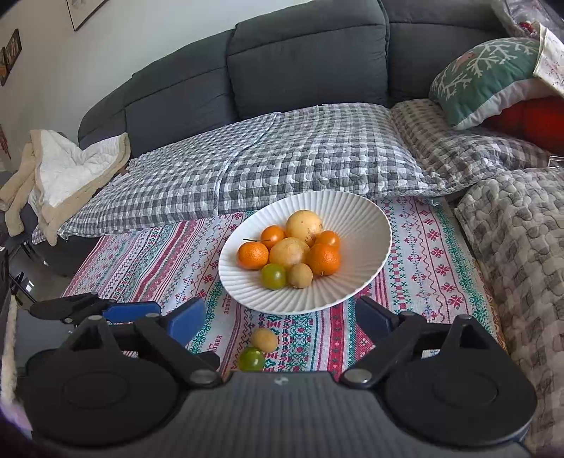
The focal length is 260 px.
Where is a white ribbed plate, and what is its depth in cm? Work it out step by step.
Pixel: (363, 228)
Edge pixels: (221, 281), (389, 225)
Size in pixels = sqrt((389 - 221)^2 + (281 - 225)^2) = 177 px
Real size ≈ 20.4 cm
Distance = focal length * real size / size in pixels = 260 * 20.4 / 177 = 30.0 cm
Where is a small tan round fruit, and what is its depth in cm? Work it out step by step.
Pixel: (300, 276)
Edge pixels: (300, 263), (300, 288)
Size in pixels = 288 - 263 = 25 px
Real size ≈ 2.7 cm
Distance = focal length * real size / size in pixels = 260 * 2.7 / 25 = 28.1 cm
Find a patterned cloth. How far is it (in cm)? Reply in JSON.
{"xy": [429, 276], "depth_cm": 25.9}
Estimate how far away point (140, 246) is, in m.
0.497
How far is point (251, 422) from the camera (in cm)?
4.2
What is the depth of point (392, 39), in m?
0.593
